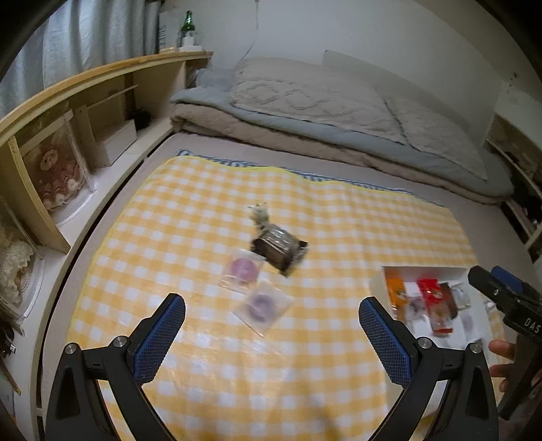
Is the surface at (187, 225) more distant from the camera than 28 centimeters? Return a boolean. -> True
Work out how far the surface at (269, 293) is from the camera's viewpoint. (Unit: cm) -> 33.4 centimeters
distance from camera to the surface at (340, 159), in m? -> 0.702 meters
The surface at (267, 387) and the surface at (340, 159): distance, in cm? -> 71.1 centimeters
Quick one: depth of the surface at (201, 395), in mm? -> 211 millimeters
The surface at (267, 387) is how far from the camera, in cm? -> 23.6 centimeters
